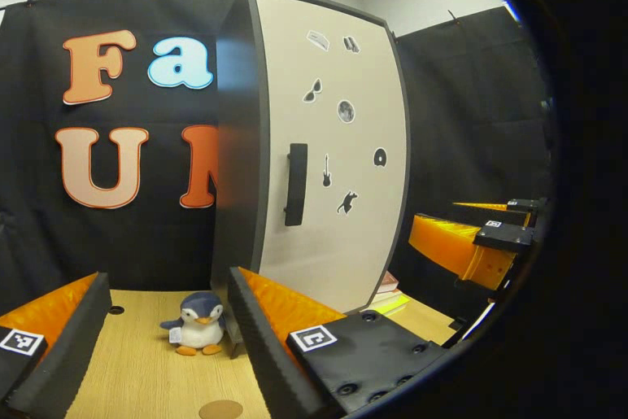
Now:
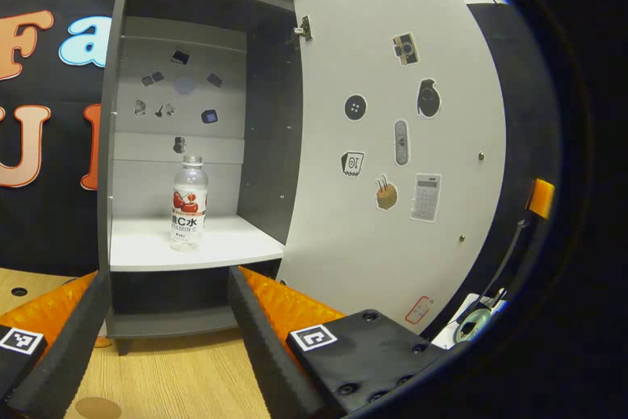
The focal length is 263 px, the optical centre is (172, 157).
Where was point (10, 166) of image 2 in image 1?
[106, 188]
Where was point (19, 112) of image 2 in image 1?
[114, 135]
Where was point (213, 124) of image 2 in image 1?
hidden
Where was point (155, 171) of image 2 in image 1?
hidden
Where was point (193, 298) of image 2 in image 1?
hidden
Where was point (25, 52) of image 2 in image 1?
[113, 73]
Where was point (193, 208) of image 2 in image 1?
hidden
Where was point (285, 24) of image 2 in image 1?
hidden
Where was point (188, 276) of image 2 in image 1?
hidden
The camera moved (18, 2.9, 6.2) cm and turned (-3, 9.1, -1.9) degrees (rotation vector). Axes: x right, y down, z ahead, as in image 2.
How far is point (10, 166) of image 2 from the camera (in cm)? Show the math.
In image 1: (106, 188)
Lens distortion: too large to triangulate
Depth: about 76.0 cm
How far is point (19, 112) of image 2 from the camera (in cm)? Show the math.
In image 1: (114, 135)
Lens distortion: too large to triangulate
Depth: about 75.4 cm
